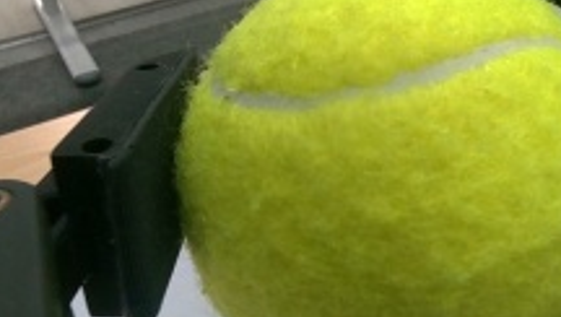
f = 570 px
Query: Please report the distance between the lens and point [364, 105]. I need it in millimeters. Answer in JSON.
Result: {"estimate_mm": 70}
Query: Seen from the camera, which is farther off, point [107, 53] or the ball located at [406, 177]? Answer in JSON.
Result: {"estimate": "point [107, 53]"}
Query: Say whether point [97, 216] is located less than 58 millimetres from the camera that shot this. Answer in JSON.
Result: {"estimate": false}
Query: Does point [336, 263] lie beyond 50 millimetres of the camera? Answer in JSON.
Result: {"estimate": true}
